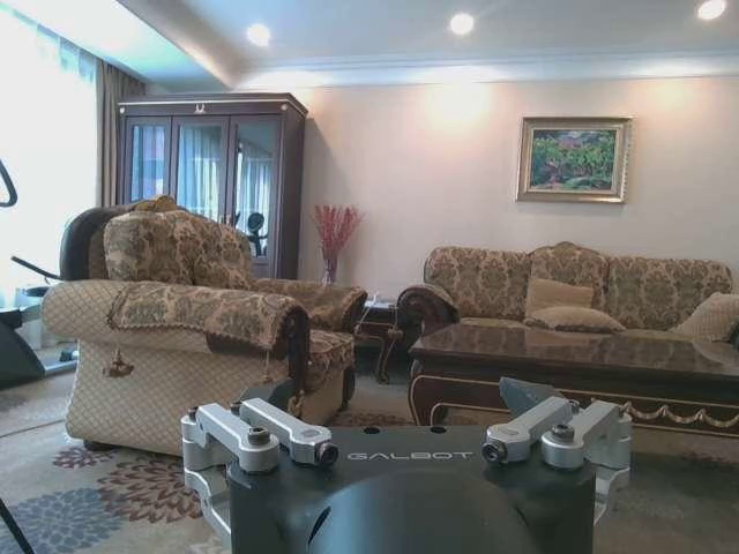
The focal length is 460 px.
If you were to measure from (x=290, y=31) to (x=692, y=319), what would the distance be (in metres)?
3.422

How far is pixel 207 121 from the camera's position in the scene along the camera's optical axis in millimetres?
3632

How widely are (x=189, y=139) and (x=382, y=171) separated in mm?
1592

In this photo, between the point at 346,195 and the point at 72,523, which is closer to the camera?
the point at 72,523

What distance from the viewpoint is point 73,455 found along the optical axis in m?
1.693

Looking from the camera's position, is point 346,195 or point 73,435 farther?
point 346,195

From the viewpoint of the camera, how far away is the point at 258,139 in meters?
3.557

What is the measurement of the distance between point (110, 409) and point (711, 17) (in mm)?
4047

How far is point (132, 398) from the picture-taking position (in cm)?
165.0

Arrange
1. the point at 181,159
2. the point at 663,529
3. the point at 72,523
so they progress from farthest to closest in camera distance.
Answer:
the point at 181,159, the point at 663,529, the point at 72,523

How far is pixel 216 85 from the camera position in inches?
155.61

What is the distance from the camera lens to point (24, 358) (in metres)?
2.501

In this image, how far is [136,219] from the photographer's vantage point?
169.6 cm

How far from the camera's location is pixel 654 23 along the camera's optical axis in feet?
9.911

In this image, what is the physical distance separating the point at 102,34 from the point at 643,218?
4.145m

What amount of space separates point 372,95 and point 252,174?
1194mm

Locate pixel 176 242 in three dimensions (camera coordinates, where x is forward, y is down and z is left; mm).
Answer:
(1859, -166, 799)

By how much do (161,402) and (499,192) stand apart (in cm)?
286.8

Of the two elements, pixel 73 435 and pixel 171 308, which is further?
pixel 73 435

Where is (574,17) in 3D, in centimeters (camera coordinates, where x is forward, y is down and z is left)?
(301.5, -177.8, -136.0)

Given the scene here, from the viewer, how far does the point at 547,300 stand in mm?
3103

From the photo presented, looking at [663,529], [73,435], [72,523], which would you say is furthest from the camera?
[73,435]

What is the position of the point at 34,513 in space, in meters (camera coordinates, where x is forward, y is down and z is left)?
(1.316, 0.669, 0.981)
